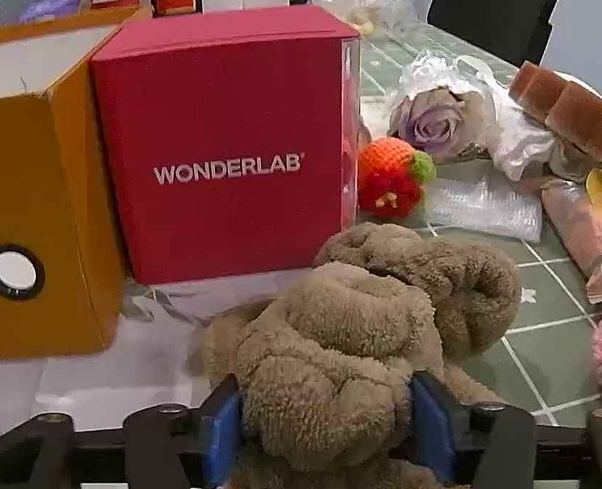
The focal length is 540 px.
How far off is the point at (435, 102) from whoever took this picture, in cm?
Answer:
33.0 cm
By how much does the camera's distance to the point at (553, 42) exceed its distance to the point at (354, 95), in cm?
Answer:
99.8 cm
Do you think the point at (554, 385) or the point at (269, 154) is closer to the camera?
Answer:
the point at (554, 385)
